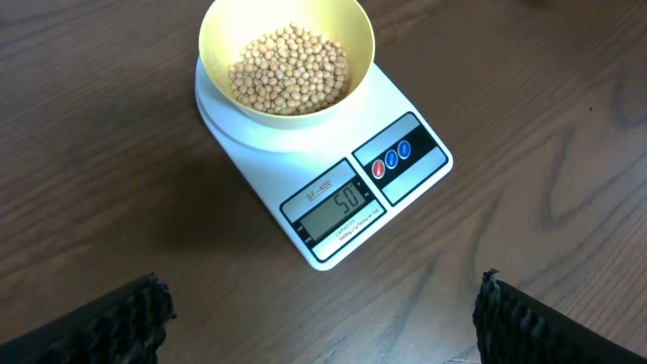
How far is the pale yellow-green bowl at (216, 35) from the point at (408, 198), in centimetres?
Roughly 18.9 cm
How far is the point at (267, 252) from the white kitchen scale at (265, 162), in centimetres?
Roughly 7.1 cm
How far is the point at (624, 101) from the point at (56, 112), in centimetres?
Roughly 53.9 cm
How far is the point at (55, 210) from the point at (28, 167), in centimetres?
Roughly 4.6 cm
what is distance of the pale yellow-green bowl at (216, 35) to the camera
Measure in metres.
Roughly 0.229 m
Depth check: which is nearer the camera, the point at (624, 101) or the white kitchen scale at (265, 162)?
The white kitchen scale at (265, 162)
